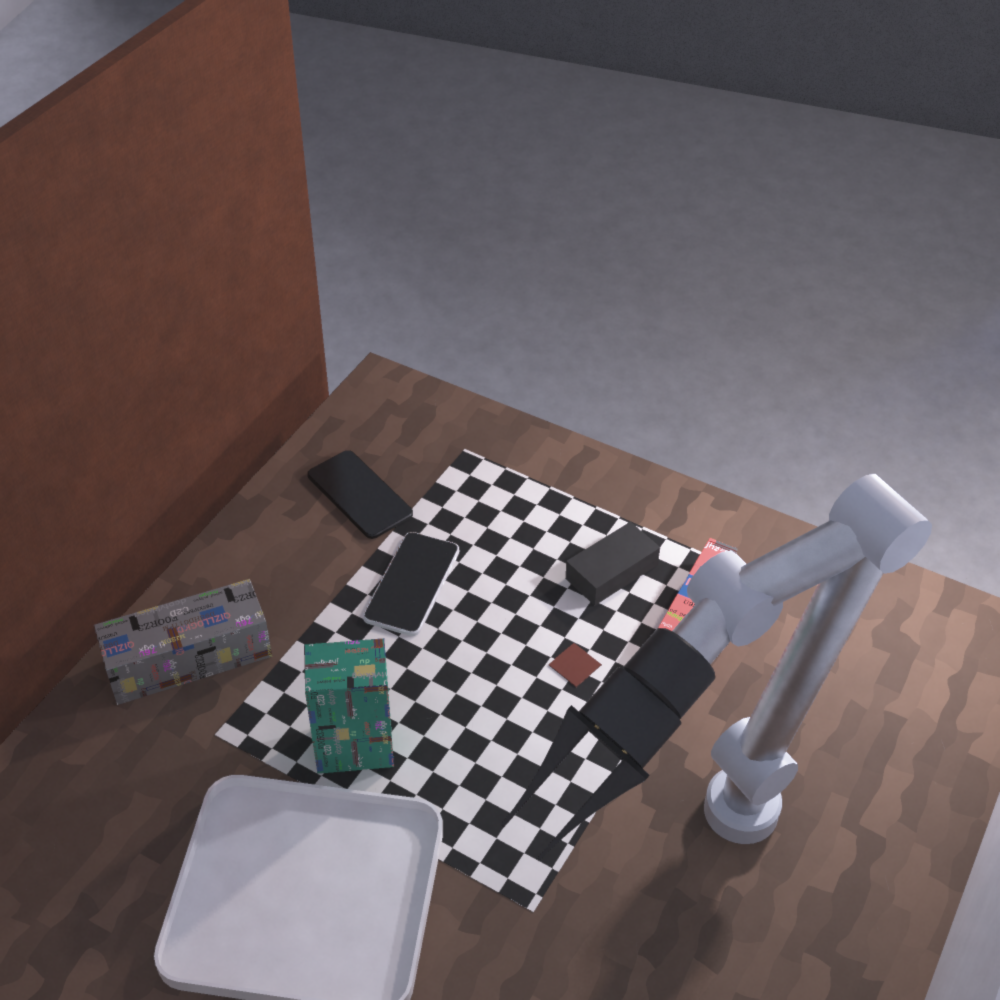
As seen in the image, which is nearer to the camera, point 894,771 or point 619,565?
point 894,771

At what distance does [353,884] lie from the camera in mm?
1518

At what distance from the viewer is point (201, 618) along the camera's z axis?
5.503 ft

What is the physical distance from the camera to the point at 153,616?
1.679 m

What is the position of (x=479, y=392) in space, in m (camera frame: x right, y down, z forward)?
(-0.048, -0.250, 3.298)

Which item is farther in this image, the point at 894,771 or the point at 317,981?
the point at 894,771

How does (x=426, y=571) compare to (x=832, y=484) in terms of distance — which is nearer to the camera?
(x=426, y=571)

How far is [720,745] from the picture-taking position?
59.19 inches

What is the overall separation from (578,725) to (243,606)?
0.535m

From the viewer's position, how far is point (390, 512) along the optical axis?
73.97 inches

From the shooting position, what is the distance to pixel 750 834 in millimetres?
1542

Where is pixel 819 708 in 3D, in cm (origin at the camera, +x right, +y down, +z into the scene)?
(38.0, 24.8, 168.5)

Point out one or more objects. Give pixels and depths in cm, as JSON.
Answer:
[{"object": "tile", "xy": [575, 664], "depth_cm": 172.1}, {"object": "phone", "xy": [360, 494], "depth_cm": 190.0}]

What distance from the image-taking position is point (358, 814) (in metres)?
1.576

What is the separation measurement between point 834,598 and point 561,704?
0.447 m

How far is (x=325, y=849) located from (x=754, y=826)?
46.7 cm

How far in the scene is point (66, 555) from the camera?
1779 mm

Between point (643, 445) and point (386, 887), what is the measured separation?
1809 millimetres
